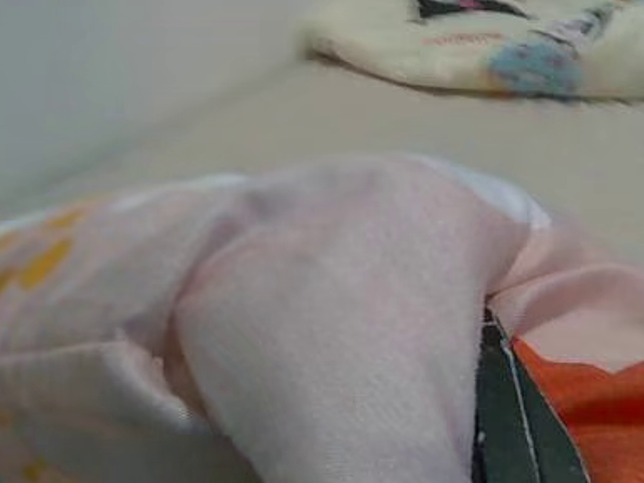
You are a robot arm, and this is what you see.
Camera distance of the spot at pixel (616, 473)? Use centimetres. Answer in JSON.

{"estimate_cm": 8.5}

Kindly provide the distance between the spot at pixel (442, 9) and the spot at pixel (236, 184). Use centimetres. Answer in JSON.

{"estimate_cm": 121.7}

I need to know: is the spot at pixel (355, 57) nearer the camera than the spot at pixel (614, 22) is? Answer in JSON.

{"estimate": false}

Of the spot at pixel (477, 127) and the spot at pixel (442, 9), which has the smaller depth? Answer in JSON.

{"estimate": "spot at pixel (477, 127)"}

Work out how far the spot at pixel (614, 22) is from the spot at pixel (477, 127). Use centimetres. Answer in JSON.

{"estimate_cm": 26.2}

I want to know how far the spot at pixel (236, 184) is from the camera. Use centimetres. Answer in JSON.

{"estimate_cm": 11.7}

Quick one: depth of the spot at pixel (613, 293)? Use centimetres. Answer in JSON.

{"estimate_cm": 12.7}

